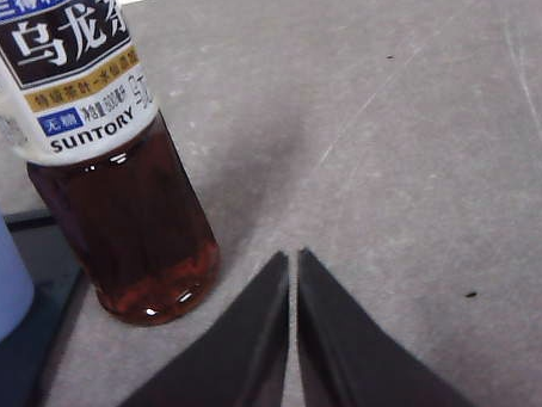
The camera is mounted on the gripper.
Question: How far in front of the end effector tip, along its axis, is the dark tea bottle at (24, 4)? Answer in a sentence.
Answer: The forward distance from the fingertips along the gripper's axis to the dark tea bottle is 72 mm.

Question: How do I reposition the tool tip sideways and up or down so it's aimed at the dark tea bottle? Answer in a sentence.
Answer: Aiming the tool tip at the dark tea bottle without moving forward requires 85 mm left and 50 mm up.

